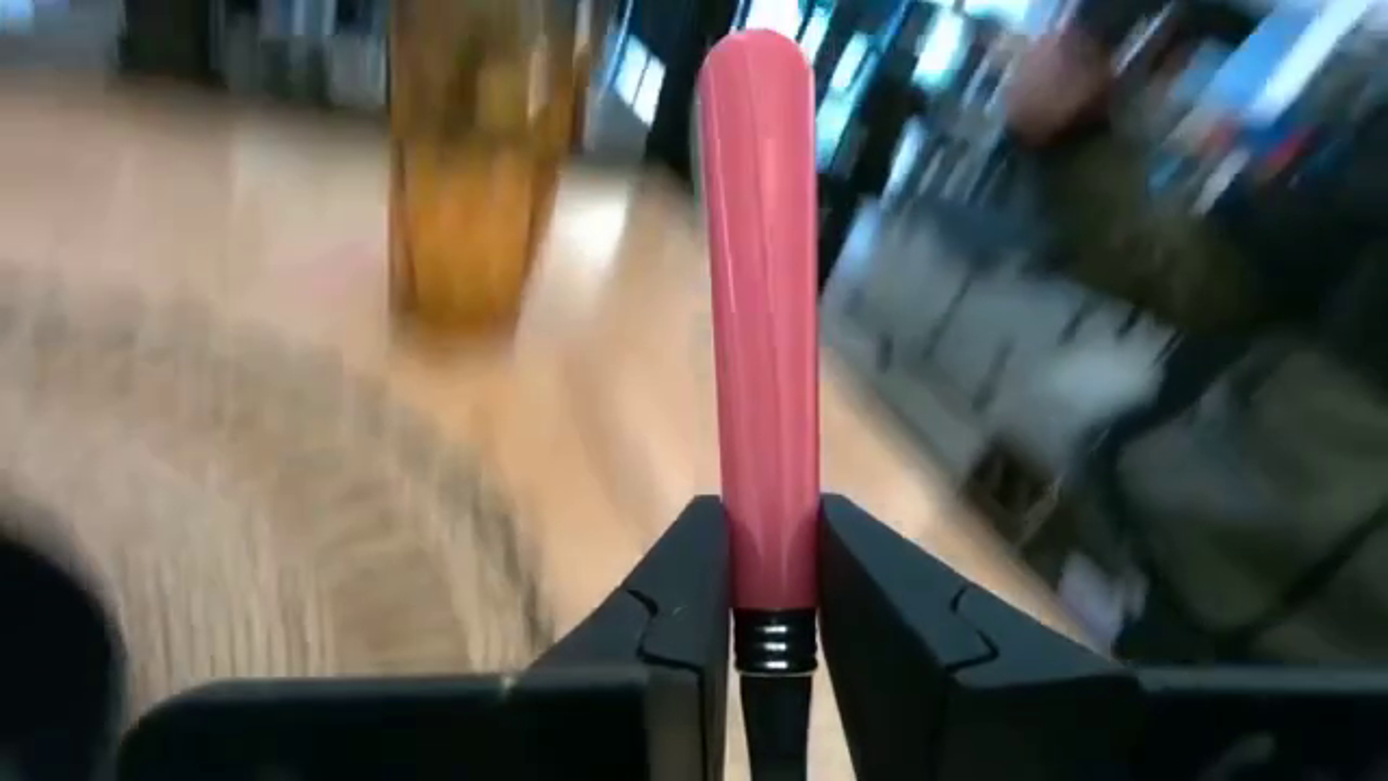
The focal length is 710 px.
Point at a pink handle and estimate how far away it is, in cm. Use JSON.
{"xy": [753, 83], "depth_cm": 9.4}
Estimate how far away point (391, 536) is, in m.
0.241
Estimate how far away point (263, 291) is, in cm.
33.6
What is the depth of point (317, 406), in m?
0.281
